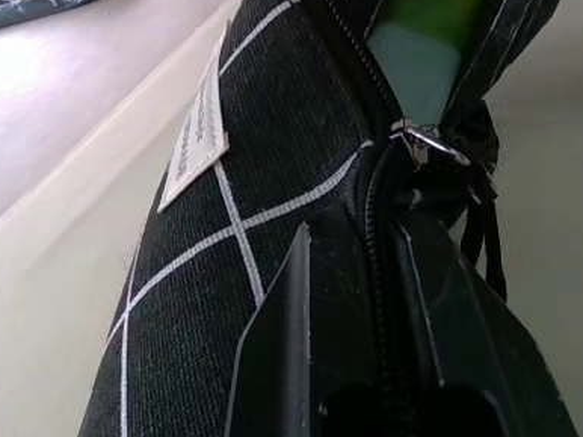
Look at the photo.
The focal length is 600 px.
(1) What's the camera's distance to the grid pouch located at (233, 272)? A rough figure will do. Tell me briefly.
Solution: Estimated at 12 centimetres.
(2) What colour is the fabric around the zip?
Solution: The fabric is black with thin white lines.
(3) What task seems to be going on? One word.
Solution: Zipping
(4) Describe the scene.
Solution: A dark fabric pouch with a white line pattern lies on a pale surface, with a whitish label on its side. Its zip is partly open, showing something green inside. Dark gripper fingers reach in from the bottom of the view, near the zip.
